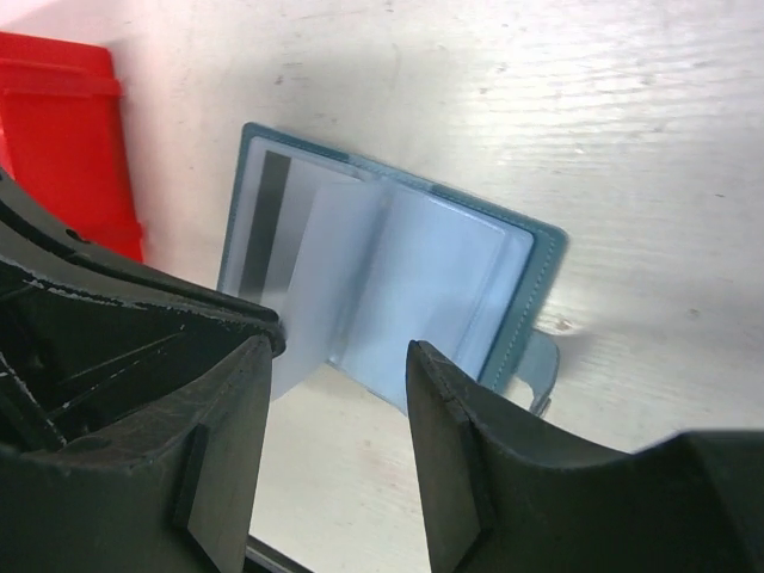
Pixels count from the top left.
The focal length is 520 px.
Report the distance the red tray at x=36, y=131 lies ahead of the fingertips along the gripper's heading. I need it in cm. Approximately 16.3 centimeters.
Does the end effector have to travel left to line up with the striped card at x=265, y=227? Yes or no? Yes
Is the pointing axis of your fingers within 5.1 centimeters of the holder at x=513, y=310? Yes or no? No
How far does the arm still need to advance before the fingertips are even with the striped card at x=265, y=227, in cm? That'd be 11.3 centimeters.
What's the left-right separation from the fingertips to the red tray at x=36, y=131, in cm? About 16.6 centimeters to the left.
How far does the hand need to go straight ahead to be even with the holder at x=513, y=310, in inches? The holder at x=513, y=310: 1.8 inches.
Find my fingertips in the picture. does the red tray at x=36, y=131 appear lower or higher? In the picture, the red tray at x=36, y=131 appears higher than the fingertips.
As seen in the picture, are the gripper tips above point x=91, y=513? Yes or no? Yes.
